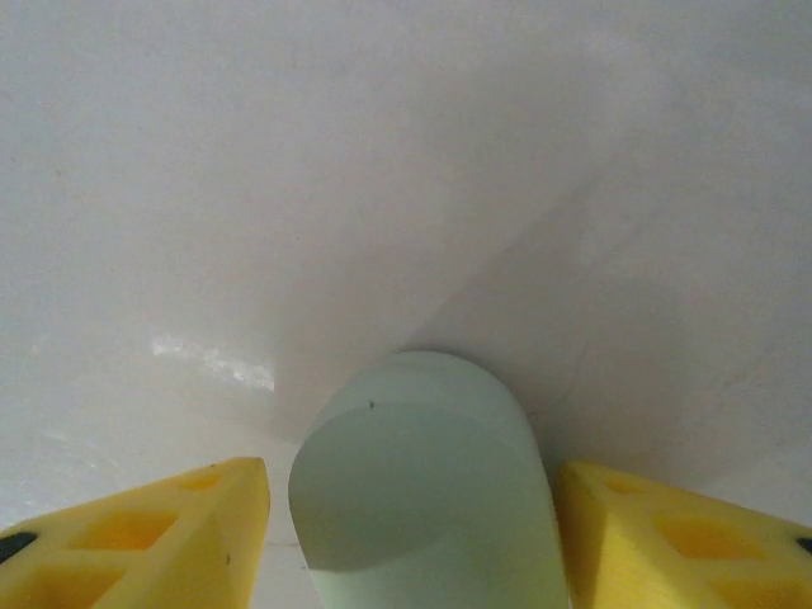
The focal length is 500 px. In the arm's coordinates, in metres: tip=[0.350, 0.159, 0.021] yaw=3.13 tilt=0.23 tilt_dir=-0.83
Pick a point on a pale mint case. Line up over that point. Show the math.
Pale mint case: pixel (406, 444)
Going straight down, the gripper lands at: (410, 482)
Error right in the picture ≈ 0.002 m
Error up in the picture ≈ 0.018 m
Picture right, in the arm's axes = (cos(yaw), sin(yaw)) = (cos(3.13), sin(3.13)) = (-1.000, 0.012)
Picture up, in the arm's axes = (-sin(yaw), cos(yaw)) = (-0.012, -1.000)
Move = error right × picture right + error up × picture up = 0.002 × (-1.000, 0.012) + 0.018 × (-0.012, -1.000) = (-0.002, -0.018) m
New position = tip + move = (0.350, 0.159) + (-0.002, -0.018) = (0.348, 0.141) m
Distance to move = √((-0.002)² + (-0.018)²) = 0.018 m
Lined up before the move (within 0.02 m)? 0.018 < 0.02, so yes
